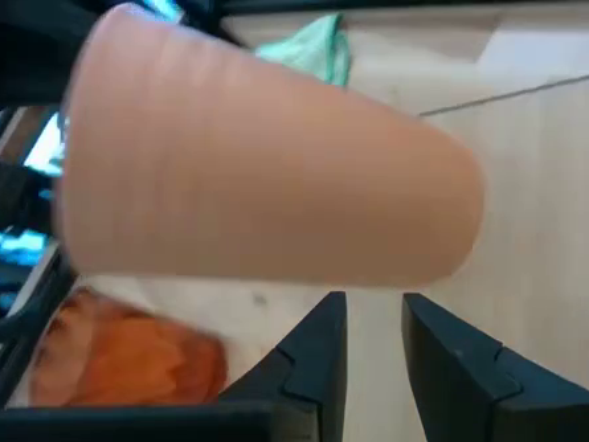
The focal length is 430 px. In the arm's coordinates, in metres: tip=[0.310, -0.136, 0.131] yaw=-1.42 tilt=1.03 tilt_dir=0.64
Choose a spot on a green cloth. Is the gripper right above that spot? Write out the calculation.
Green cloth: at (311, 52)
Where the gripper would land: (515, 372)
Error right in the image ≈ -0.141 m
Error up in the image ≈ 0.322 m
Image right, in the arm's axes = (cos(yaw), sin(yaw)) = (cos(-1.42), sin(-1.42)) = (0.150, -0.989)
Image up, in the arm's axes = (-sin(yaw), cos(yaw)) = (0.989, 0.150)
Move = error right × image right + error up × image up = -0.141 × (0.150, -0.989) + 0.322 × (0.989, 0.150) = (0.297, 0.188) m
New position = tip + move = (0.310, -0.136) + (0.297, 0.188) = (0.607, 0.052) m
Distance to move = √(0.297² + 0.188²) = 0.352 m
Lined up (within 0.02 m)? 0.352 ≥ 0.02, so no
